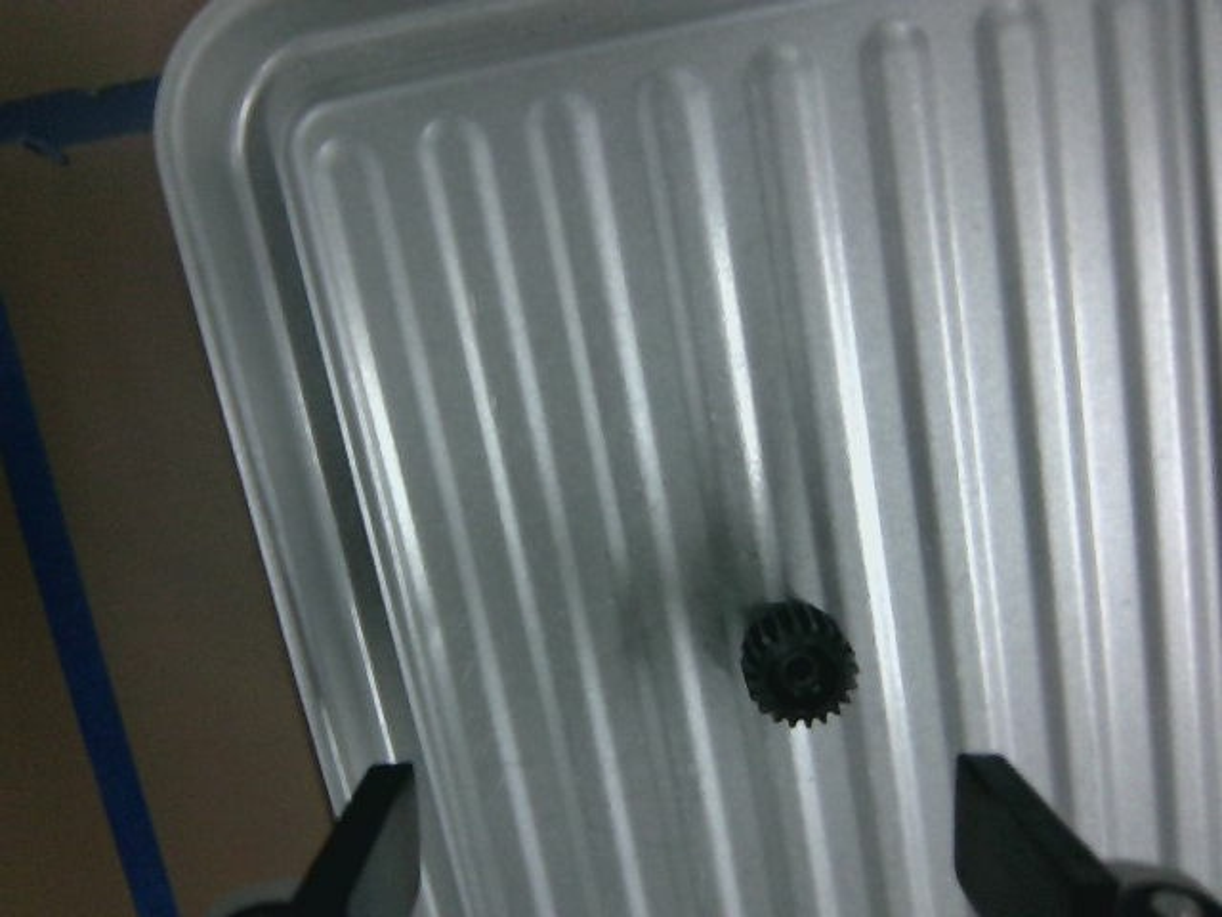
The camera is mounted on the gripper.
width of the small black bearing gear @ (x=799, y=663) in scene (centimetres) ... 2.1
the ribbed metal tray @ (x=625, y=323) camera depth (centimetres) ... 16.7
the small black bearing gear @ (x=799, y=663) depth value (centimetres) ... 17.0
the ribbed metal tray @ (x=625, y=323) to the small black bearing gear @ (x=799, y=663) straight line (centimetres) ... 7.3
